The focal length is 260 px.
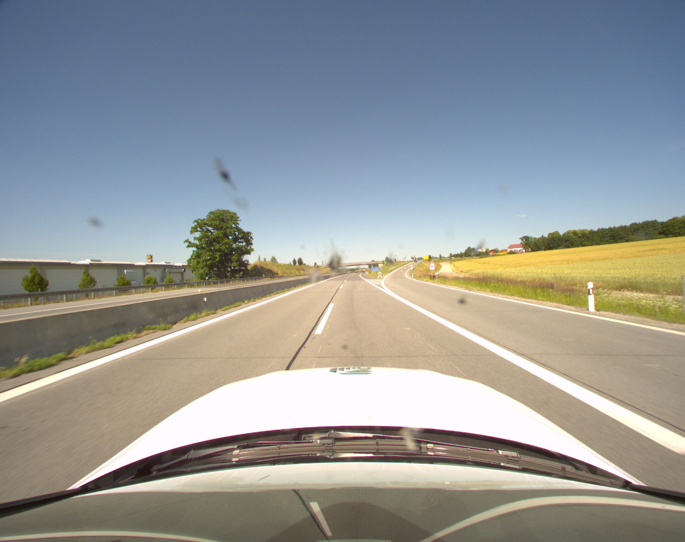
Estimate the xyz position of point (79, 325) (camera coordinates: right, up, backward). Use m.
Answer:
(-5.62, -1.16, -5.38)

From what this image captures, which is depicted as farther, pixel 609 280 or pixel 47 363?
pixel 609 280

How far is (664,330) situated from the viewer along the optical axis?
6.12m

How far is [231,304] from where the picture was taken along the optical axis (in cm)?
1186

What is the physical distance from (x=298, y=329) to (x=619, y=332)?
7724mm

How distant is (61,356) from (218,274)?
64.6m

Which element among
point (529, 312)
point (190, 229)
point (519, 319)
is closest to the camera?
point (519, 319)

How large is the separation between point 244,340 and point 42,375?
296 centimetres

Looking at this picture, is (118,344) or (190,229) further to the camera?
(190,229)

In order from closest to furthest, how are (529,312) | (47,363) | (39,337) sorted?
(47,363)
(39,337)
(529,312)

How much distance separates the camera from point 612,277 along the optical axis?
24.4 meters

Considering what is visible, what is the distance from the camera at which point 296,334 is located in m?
6.26

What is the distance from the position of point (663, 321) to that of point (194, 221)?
6857 cm

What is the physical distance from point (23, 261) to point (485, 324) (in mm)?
77625

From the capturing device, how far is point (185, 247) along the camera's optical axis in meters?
57.3

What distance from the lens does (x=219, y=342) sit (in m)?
5.59

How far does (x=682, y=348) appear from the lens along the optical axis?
15.6 ft

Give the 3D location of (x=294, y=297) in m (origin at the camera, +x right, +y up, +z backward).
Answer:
(-3.15, -1.66, -15.40)

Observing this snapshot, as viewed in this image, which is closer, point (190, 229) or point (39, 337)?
point (39, 337)

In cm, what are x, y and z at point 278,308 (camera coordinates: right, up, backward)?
(-292, -163, -1097)

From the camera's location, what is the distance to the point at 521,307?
1016 centimetres

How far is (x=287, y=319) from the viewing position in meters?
8.25

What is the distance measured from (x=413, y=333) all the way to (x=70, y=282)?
78.7 metres
